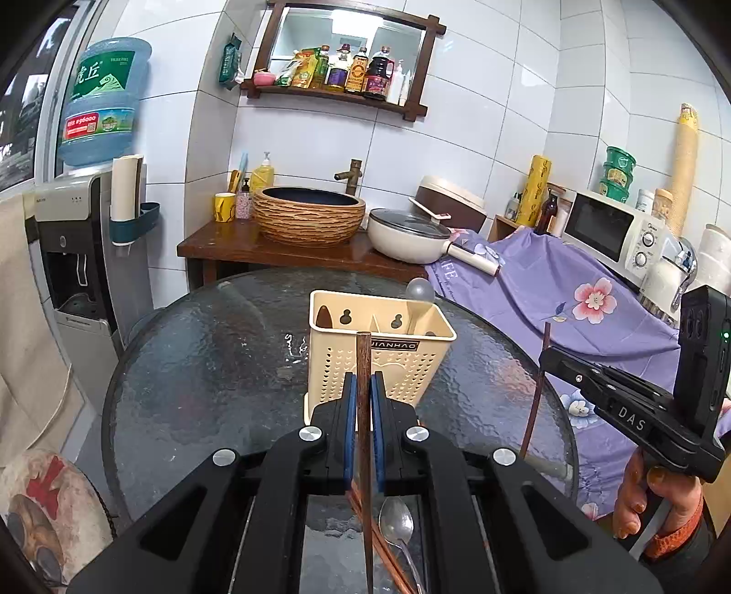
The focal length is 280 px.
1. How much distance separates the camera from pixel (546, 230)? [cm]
97.8 cm
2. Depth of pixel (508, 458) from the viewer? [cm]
6.2 cm
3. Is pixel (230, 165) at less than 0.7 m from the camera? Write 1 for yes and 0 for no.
0
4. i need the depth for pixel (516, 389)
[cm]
45.5 cm
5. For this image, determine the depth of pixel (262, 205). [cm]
77.7 cm
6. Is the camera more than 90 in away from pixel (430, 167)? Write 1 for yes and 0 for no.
0
